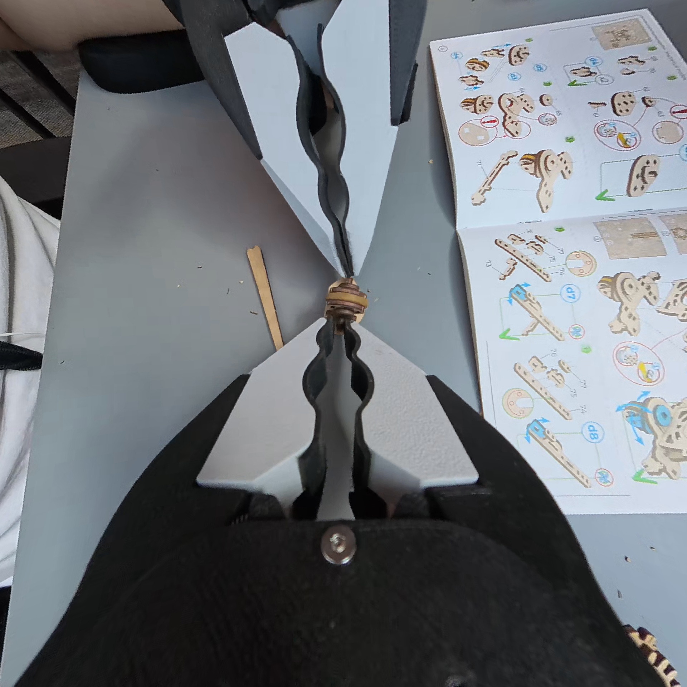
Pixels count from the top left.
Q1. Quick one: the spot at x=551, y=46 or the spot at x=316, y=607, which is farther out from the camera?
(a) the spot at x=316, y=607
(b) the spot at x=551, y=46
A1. b

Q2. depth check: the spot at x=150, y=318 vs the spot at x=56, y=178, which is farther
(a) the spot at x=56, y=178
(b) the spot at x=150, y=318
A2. a

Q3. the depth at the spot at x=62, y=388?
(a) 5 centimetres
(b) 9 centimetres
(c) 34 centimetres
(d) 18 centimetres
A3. d

